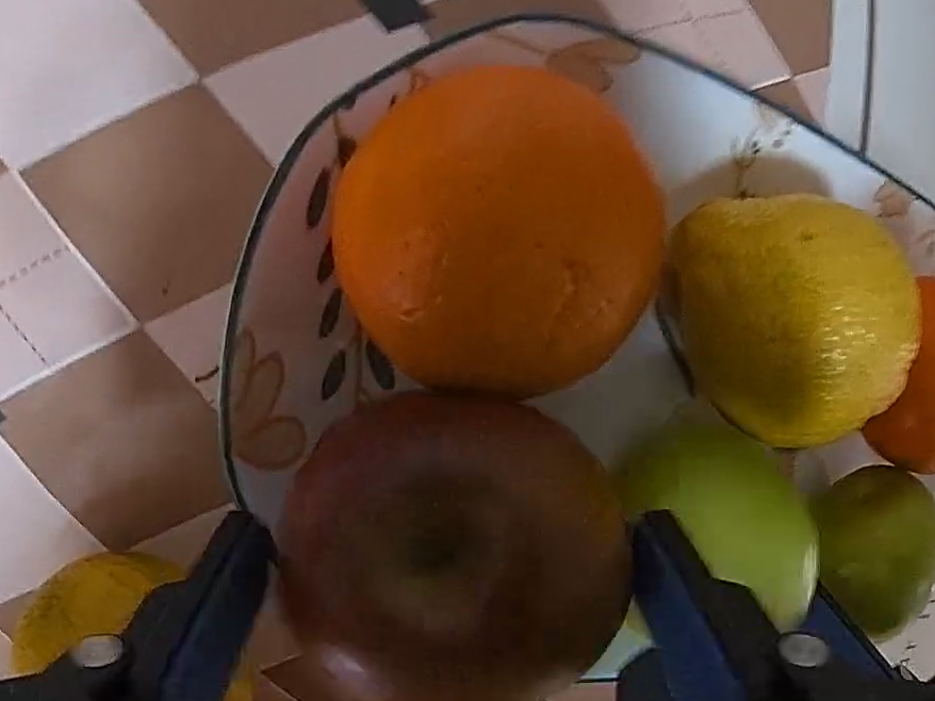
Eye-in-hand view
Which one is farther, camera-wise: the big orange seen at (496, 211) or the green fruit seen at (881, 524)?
The green fruit.
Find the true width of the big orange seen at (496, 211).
About 5.7 centimeters.
